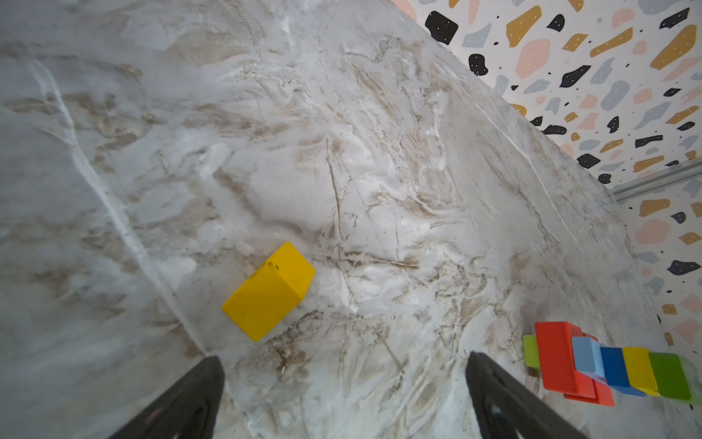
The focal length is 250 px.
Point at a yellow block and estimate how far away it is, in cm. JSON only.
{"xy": [272, 293], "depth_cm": 14.2}
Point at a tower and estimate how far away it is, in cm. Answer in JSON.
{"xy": [616, 367], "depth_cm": 21.6}
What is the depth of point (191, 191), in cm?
15.9
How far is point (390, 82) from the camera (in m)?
0.304
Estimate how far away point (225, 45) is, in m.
0.204
